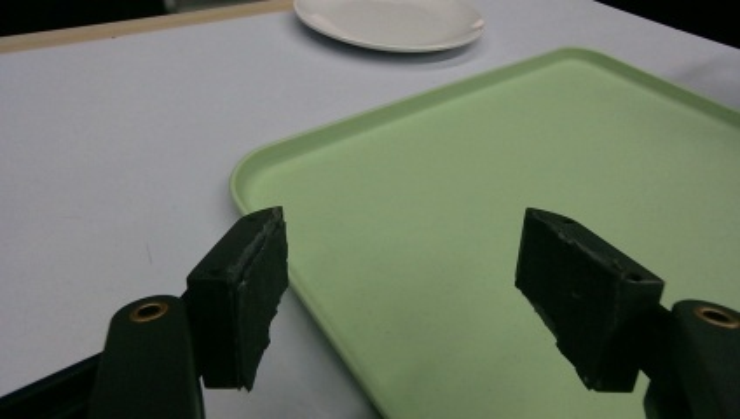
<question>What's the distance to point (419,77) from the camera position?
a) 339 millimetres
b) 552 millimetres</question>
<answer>a</answer>
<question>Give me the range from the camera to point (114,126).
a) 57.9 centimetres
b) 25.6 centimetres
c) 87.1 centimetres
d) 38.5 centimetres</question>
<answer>b</answer>
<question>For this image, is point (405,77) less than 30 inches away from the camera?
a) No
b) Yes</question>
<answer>b</answer>
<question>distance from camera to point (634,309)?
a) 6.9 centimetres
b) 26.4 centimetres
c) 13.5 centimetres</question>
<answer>a</answer>
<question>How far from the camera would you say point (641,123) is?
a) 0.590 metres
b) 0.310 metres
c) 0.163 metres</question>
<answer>b</answer>
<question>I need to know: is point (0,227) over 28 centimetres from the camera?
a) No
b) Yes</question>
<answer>a</answer>
